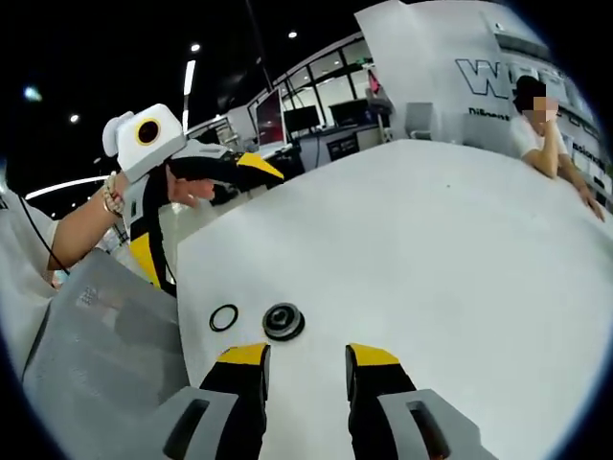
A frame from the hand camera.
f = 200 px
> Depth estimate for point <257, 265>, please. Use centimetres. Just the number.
31.8
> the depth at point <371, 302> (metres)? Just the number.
0.205
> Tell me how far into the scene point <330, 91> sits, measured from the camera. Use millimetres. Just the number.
2965
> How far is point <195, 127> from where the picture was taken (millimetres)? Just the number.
4144
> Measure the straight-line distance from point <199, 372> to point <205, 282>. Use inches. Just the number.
6.9
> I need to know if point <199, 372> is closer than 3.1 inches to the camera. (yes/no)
No
